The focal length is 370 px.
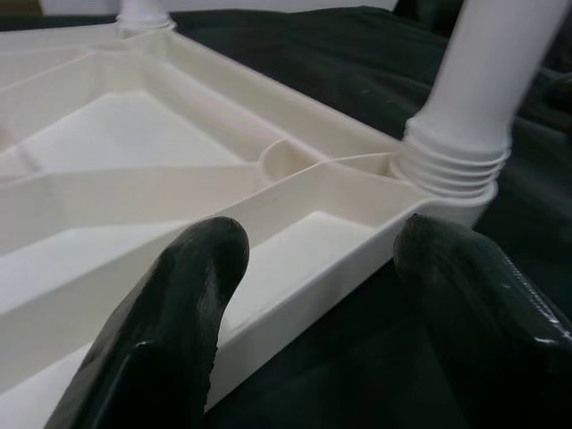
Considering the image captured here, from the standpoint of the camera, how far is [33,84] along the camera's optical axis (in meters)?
0.245

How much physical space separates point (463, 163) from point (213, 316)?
5.91 inches

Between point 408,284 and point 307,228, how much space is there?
0.312 feet

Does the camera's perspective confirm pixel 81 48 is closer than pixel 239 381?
No

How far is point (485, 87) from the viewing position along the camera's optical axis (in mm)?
163

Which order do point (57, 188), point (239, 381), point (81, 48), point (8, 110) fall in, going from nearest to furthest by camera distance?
point (239, 381)
point (57, 188)
point (8, 110)
point (81, 48)

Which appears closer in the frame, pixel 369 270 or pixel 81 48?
pixel 369 270

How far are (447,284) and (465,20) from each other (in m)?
0.140

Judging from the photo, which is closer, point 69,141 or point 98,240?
point 98,240

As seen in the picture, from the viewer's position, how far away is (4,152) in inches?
8.18

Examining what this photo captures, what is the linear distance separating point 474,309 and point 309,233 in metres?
0.118

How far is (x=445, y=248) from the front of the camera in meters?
0.078

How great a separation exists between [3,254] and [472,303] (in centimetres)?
17.6

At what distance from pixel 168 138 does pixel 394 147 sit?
0.489 ft

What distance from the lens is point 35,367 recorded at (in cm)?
11.5

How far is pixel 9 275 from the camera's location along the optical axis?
0.472 ft

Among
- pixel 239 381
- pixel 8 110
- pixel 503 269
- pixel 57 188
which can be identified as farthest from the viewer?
pixel 8 110

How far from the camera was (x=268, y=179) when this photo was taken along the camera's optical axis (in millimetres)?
198

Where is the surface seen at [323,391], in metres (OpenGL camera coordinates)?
(0.012, -0.062, -0.126)

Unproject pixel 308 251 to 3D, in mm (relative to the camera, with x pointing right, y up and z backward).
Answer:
(9, -18, -169)

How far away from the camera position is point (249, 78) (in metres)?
0.281

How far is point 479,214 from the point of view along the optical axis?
0.204m

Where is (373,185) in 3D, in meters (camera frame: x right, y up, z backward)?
(0.044, 0.014, -0.192)
